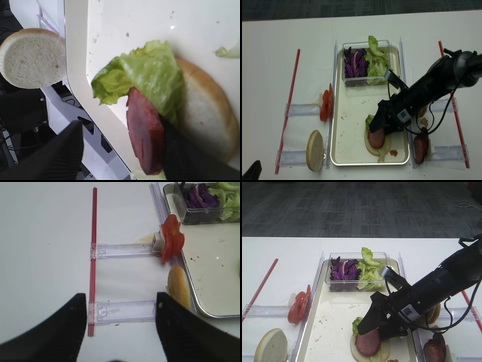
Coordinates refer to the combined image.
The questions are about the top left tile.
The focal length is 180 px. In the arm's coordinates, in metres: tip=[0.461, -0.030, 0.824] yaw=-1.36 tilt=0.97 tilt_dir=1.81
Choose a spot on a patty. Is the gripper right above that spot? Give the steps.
Patty: at (144, 139)
Where the gripper would land: (134, 128)
Gap right in the image ≈ 0.014 m
Gap up in the image ≈ 0.002 m
Image right, in the arm's axes = (cos(yaw), sin(yaw)) = (cos(-1.36), sin(-1.36)) = (0.209, -0.978)
Image up, in the arm's axes = (-sin(yaw), cos(yaw)) = (0.978, 0.209)
Move = gap right × image right + gap up × image up = 0.014 × (0.209, -0.978) + 0.002 × (0.978, 0.209) = (0.005, -0.013) m
New position = tip + move = (0.461, -0.030) + (0.005, -0.013) = (0.466, -0.043) m
Distance to move = √(0.005² + (-0.013)²) = 0.014 m
Lined up (within 0.02 m)? 0.014 < 0.02, so yes
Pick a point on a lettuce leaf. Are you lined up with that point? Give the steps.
Lettuce leaf: at (146, 79)
Where the gripper would land: (134, 128)
Gap right in the image ≈ 0.007 m
Gap up in the image ≈ 0.039 m
Image right, in the arm's axes = (cos(yaw), sin(yaw)) = (cos(-1.36), sin(-1.36)) = (0.209, -0.978)
Image up, in the arm's axes = (-sin(yaw), cos(yaw)) = (0.978, 0.209)
Move = gap right × image right + gap up × image up = 0.007 × (0.209, -0.978) + 0.039 × (0.978, 0.209) = (0.040, 0.001) m
New position = tip + move = (0.461, -0.030) + (0.040, 0.001) = (0.501, -0.029) m
Distance to move = √(0.040² + 0.001²) = 0.040 m
Lined up (within 0.02 m)? 0.040 ≥ 0.02, so no
